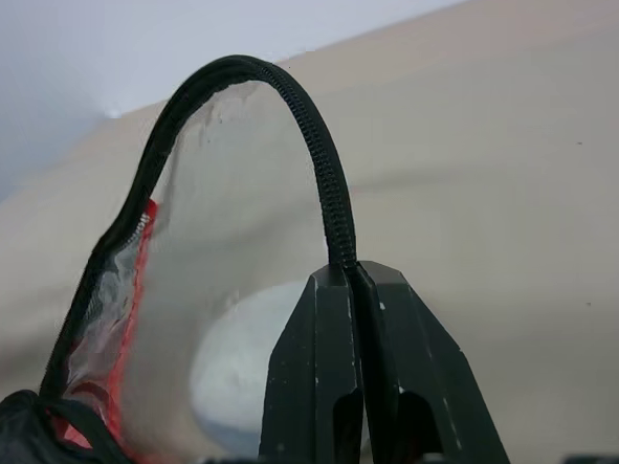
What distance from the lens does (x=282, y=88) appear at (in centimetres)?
11.1

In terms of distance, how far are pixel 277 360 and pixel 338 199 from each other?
4.2cm

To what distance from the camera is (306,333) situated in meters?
0.07

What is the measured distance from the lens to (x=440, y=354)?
0.07m

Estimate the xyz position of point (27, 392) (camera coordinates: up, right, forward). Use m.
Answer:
(-0.087, -0.153, 0.218)

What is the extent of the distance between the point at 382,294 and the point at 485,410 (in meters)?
0.02

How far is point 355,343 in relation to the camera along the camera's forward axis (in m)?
0.07

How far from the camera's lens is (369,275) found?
3.19 inches

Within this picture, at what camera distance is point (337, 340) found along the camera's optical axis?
6.6 centimetres

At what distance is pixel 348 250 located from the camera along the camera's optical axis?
0.297 feet

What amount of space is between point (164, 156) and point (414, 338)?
13.0 centimetres

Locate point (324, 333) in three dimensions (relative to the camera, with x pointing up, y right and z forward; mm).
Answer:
(-17, 2, 68)

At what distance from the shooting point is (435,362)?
2.50 inches

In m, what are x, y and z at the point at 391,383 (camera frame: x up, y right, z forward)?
(-0.023, 0.012, 0.061)

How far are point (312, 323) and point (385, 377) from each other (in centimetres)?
1.5

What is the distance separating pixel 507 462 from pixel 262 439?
0.109ft

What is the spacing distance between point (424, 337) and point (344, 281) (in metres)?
0.02

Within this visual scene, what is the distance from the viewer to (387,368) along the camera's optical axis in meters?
0.06
